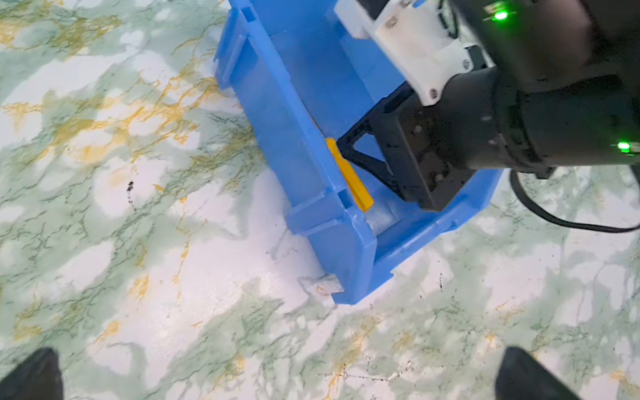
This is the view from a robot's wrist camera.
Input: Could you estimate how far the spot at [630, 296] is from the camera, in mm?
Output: 537
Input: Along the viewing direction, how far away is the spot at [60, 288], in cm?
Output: 31.7
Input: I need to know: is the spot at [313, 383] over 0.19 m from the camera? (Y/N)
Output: Y
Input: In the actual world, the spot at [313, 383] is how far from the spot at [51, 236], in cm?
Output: 23.1
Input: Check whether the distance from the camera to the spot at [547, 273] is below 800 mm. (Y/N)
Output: Y
